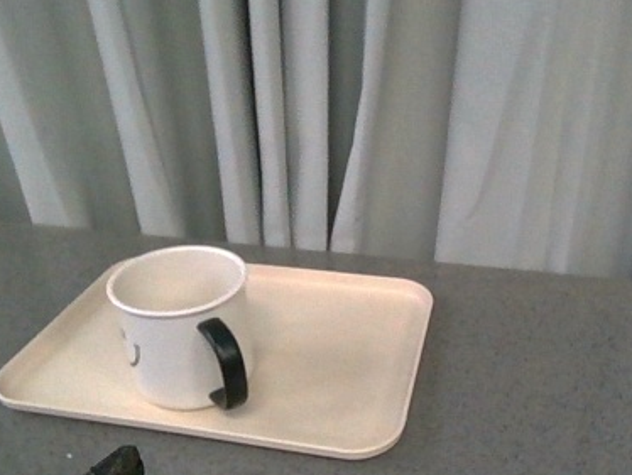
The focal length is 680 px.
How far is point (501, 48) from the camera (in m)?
0.534
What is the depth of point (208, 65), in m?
0.605
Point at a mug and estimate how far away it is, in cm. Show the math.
Position in the image: (181, 294)
Edges: (173, 248), (188, 408)
Apparent span = √((188 - 173)² + (408 - 248)²) = 161 px
Real span ≈ 11.8 cm
Depth = focal length × real span / apparent span = 680 × 11.8 / 161 = 49.8 cm
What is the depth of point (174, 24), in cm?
62.9
